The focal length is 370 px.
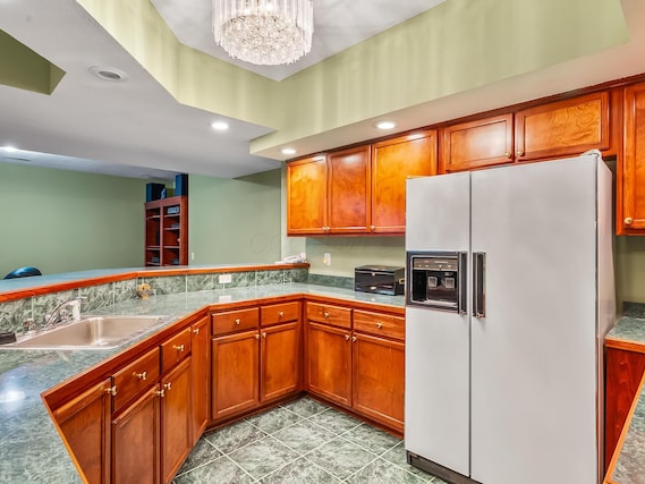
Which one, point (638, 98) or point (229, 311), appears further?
point (229, 311)

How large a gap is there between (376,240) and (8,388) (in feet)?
8.59

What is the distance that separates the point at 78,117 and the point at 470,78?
261 cm

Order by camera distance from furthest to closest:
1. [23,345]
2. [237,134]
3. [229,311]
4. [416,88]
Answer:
1. [237,134]
2. [229,311]
3. [416,88]
4. [23,345]

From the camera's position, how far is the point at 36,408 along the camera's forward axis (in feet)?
3.16

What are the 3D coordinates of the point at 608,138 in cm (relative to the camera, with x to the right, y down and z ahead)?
(145, -52, 188)

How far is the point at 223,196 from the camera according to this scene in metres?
5.42

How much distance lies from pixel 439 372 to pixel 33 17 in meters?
2.48

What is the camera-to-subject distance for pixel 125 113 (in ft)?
8.39

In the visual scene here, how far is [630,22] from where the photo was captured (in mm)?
1396

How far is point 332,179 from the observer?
10.6 feet

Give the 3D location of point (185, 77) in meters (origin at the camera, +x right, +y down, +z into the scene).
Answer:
(-0.91, -1.09, 2.44)

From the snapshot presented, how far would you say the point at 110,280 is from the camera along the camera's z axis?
96.6 inches

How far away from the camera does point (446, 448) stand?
6.62 ft

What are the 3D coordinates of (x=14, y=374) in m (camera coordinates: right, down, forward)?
(-1.02, 0.44, 1.21)

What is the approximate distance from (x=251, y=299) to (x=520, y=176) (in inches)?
75.4

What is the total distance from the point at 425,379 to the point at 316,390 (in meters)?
1.11

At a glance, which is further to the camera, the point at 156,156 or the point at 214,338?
the point at 156,156

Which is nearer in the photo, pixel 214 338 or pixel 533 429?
pixel 533 429

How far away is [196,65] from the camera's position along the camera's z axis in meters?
2.51

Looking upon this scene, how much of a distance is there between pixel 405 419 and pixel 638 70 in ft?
7.17

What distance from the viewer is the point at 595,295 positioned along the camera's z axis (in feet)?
5.21

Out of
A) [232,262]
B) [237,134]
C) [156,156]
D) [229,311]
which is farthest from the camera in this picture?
[232,262]
